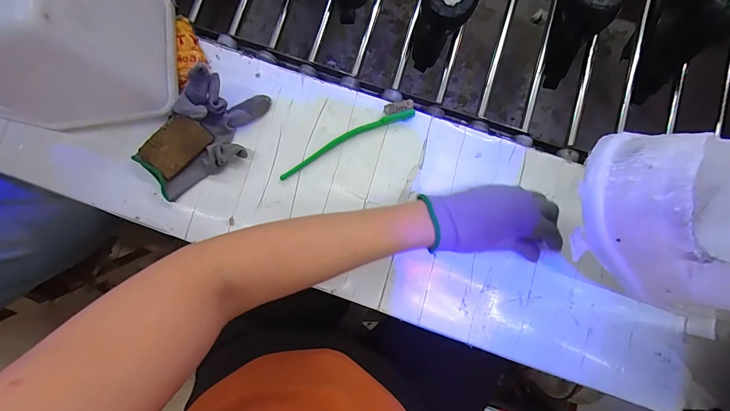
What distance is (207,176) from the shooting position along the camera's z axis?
0.414m

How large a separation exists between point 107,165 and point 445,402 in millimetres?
509

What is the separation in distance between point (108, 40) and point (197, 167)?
14.2 centimetres

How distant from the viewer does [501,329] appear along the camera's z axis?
0.386 metres

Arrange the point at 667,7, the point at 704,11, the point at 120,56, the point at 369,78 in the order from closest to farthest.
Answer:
1. the point at 120,56
2. the point at 704,11
3. the point at 667,7
4. the point at 369,78

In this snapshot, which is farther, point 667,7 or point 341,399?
point 667,7

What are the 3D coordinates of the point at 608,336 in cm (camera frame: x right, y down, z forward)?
(26.3, 14.2, 38.3)

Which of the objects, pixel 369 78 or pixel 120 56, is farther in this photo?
pixel 369 78

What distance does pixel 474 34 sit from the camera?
62.3 cm

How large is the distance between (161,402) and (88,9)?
31.5cm

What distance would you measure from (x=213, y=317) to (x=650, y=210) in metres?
0.287

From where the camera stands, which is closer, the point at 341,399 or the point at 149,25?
the point at 341,399

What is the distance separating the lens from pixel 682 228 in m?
0.214

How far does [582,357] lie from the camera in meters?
0.381

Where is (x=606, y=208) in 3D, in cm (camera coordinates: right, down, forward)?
(16.7, 0.2, 24.6)

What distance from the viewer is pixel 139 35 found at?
35.6 centimetres

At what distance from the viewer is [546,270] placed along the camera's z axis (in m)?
0.392

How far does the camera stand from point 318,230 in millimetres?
289

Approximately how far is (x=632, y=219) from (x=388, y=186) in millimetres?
232

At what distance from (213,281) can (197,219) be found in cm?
19.8

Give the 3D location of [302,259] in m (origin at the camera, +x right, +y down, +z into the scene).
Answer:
(-0.050, 0.043, 0.281)

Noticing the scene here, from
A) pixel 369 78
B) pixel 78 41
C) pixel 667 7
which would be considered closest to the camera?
pixel 78 41

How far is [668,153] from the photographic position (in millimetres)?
225
